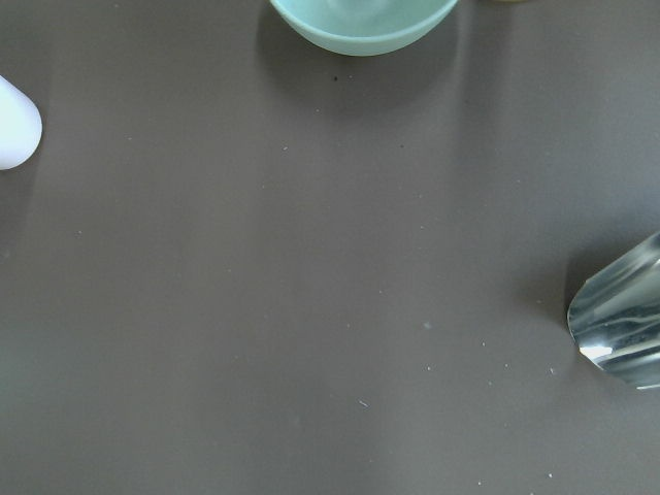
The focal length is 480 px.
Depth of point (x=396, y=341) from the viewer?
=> 305 mm
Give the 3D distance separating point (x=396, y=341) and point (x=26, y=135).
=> 283 mm
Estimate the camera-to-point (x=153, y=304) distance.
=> 322 mm
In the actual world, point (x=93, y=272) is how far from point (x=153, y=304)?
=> 49 mm
